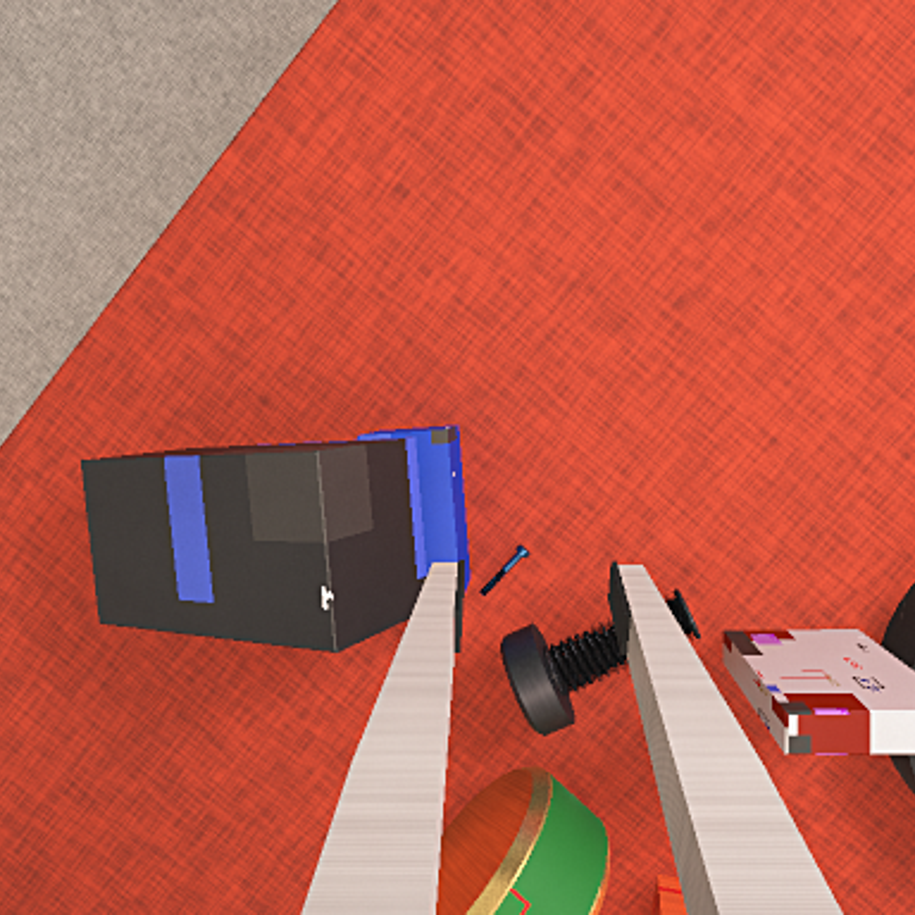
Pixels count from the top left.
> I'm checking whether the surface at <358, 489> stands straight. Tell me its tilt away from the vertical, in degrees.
27°.
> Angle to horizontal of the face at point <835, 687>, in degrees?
90°.
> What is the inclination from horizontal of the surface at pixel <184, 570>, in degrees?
27°.
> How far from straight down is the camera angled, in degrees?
8°.
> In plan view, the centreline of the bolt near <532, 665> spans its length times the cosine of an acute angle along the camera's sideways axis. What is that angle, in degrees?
25°.
